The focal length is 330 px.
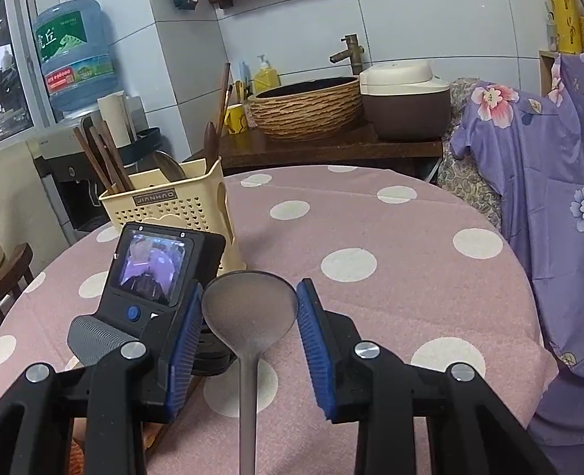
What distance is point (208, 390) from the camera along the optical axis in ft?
0.901

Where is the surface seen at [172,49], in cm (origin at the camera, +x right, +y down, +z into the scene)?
(-38.8, -62.9, 91.6)

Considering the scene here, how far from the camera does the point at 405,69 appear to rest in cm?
65.1

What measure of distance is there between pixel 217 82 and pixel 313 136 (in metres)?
0.554

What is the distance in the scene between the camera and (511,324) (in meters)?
0.266

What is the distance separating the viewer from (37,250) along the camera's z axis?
945mm

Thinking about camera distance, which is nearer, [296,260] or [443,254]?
[443,254]

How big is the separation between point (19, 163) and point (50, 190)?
0.558 feet

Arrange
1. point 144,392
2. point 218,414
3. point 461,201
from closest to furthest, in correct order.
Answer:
point 144,392
point 218,414
point 461,201

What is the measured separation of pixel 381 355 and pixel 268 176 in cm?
67.3

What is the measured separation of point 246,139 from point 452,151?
0.676 metres

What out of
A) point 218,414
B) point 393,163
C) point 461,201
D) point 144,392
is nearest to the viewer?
point 144,392

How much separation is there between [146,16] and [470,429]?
3.875 feet

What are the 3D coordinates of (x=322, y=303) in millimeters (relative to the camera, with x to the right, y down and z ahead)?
(34, 72, 357)

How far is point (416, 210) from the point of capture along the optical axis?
483 millimetres

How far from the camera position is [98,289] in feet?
1.452

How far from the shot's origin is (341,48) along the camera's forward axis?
1.075m

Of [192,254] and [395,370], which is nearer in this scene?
[395,370]

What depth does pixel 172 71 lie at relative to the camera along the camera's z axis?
931mm

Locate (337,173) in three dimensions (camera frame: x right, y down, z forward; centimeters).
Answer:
(9.6, -13.1, 67.2)

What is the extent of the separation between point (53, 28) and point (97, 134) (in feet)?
2.570

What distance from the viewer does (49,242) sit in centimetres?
99.5

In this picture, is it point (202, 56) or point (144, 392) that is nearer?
point (144, 392)
